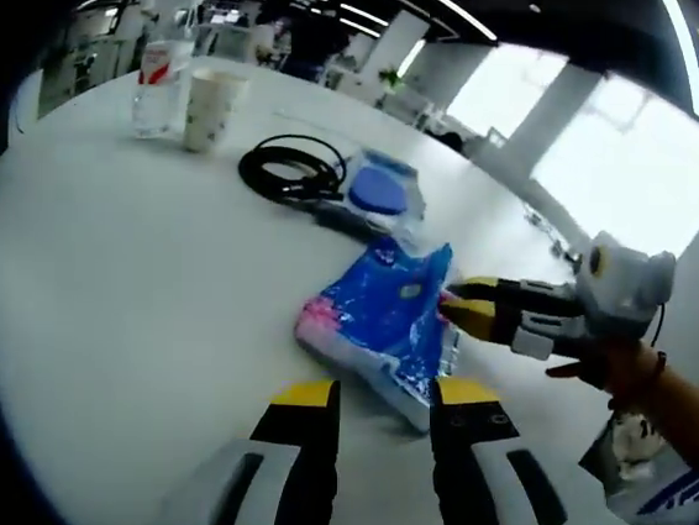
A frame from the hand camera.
Please verify whether the lens is less than 50 millimeters from the surface at <257, 407>.
no
Please verify whether the lens is less than 7000 millimeters from the surface at <473, 77>.
yes
Please verify whether the lens is less than 70 millimeters from the surface at <415, 371>.
no
Please verify whether the lens is less than 8900 millimeters from the surface at <373, 50>.
yes
Please verify whether the lens is less than 400 millimeters from the surface at <269, 231>.
yes
